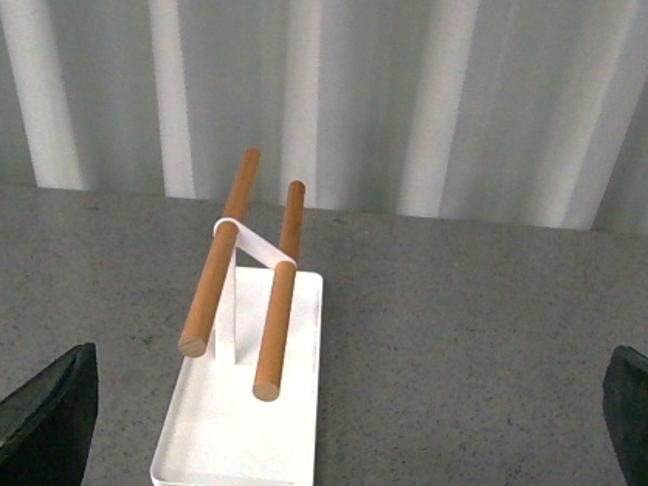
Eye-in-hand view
How far forward of the tool tip is the white tray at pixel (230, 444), along the tool axis? (Unit: centimetres) Leave out the unit.

22

How far sideways must you move the gripper to be aligned with the white tray? (Unit: centimetres)

left by 5

